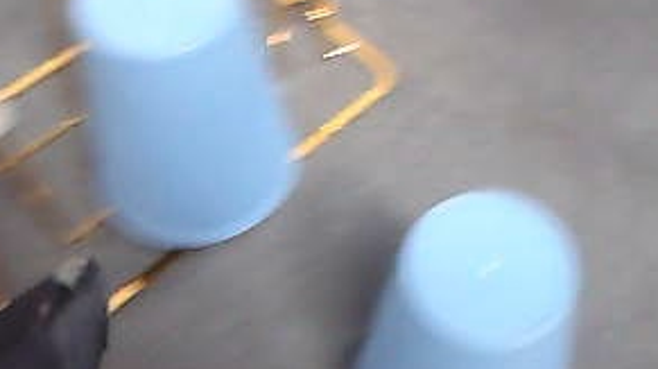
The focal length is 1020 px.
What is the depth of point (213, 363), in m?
0.437
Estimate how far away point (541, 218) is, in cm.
34.8
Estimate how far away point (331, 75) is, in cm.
54.3
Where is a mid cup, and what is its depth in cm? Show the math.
Location: (177, 91)
Endpoints: (89, 122), (269, 67)
Size in pixels = sqrt((269 - 89)^2 + (122 - 67)^2) = 188 px
Real size: about 6.9 cm
Distance from the camera = focal length * real size / size in pixels = 1020 * 6.9 / 188 = 37.4 cm
